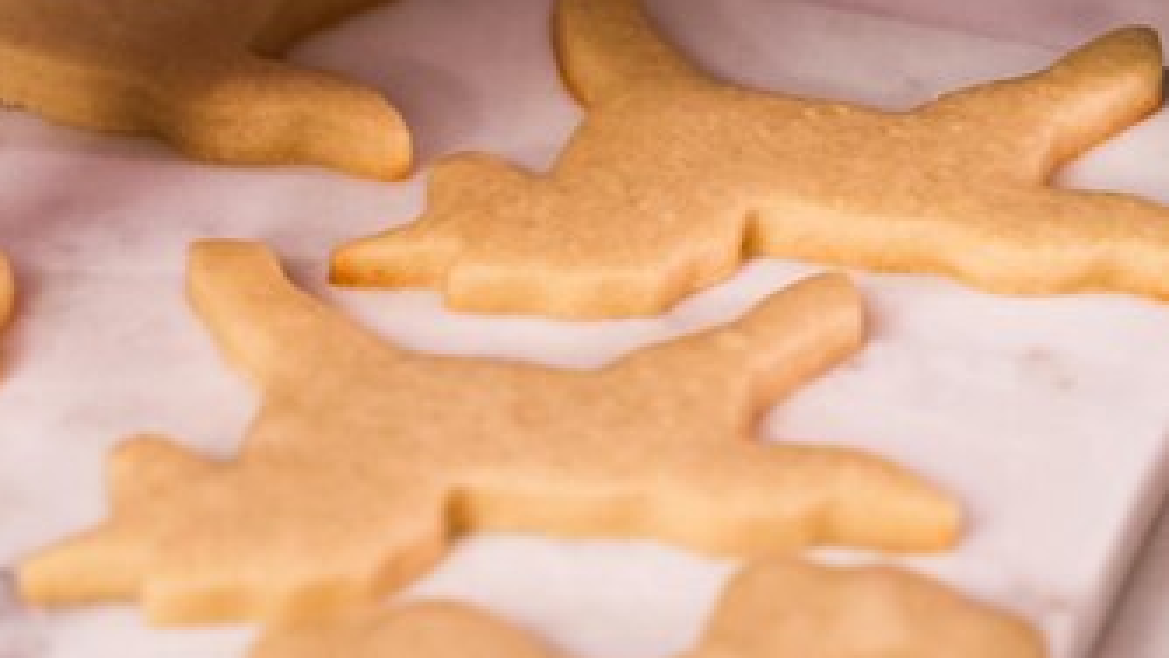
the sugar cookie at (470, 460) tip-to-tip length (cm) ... 11
